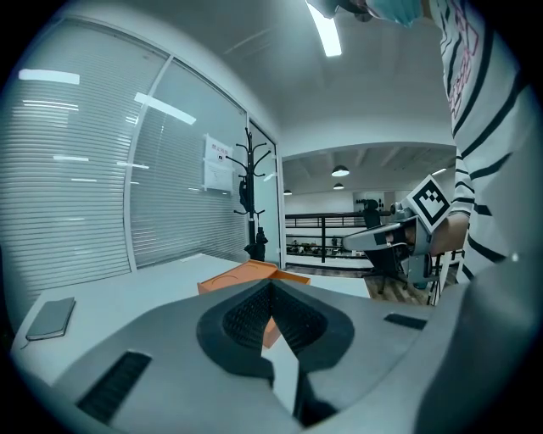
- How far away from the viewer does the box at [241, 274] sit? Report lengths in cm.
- 42cm.
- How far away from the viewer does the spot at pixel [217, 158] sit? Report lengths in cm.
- 104cm.
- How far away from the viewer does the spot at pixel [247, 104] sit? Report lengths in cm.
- 143cm.
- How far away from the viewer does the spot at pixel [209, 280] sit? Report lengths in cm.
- 36cm.
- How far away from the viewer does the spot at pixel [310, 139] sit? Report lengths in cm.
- 214cm.
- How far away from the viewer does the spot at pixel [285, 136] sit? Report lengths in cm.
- 237cm.
